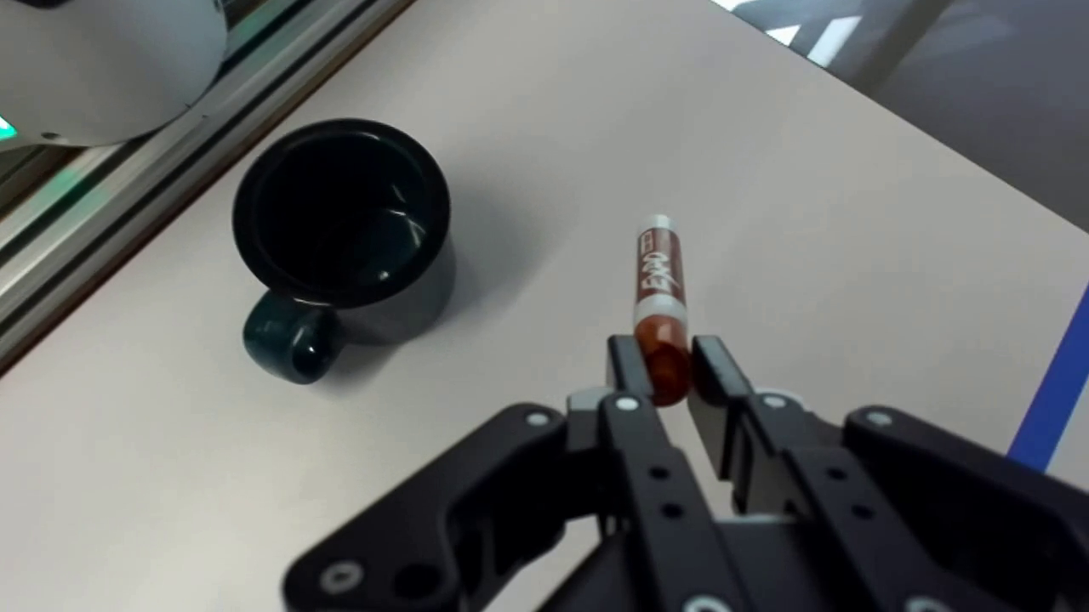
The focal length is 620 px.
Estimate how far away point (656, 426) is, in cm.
11.9
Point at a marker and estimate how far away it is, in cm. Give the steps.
Pixel: (659, 272)
Edges: (634, 312), (687, 309)
Size in the image = √((687 - 634)² + (312 - 309)²) = 53 px
Physical size ≈ 1.5 cm
Distance from the camera = focal length × physical size / size in the image = 620 × 1.5 / 53 = 17.5 cm
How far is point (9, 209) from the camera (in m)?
0.371
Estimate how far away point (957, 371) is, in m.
0.394
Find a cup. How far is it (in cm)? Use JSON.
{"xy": [407, 288], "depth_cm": 28.9}
